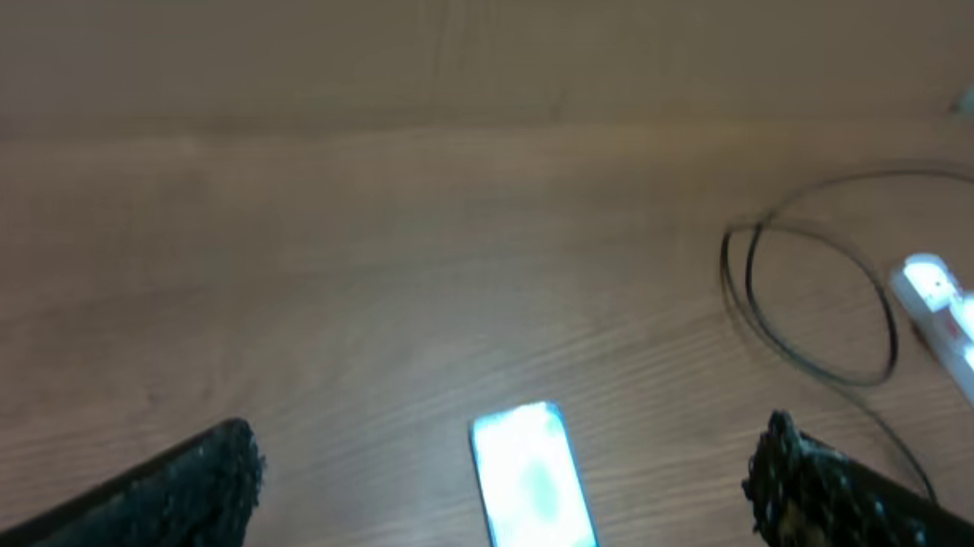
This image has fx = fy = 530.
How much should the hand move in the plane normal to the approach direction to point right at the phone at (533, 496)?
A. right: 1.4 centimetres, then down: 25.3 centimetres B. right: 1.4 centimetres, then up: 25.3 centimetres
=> A
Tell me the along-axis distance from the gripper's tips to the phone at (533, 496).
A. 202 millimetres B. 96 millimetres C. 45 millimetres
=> A
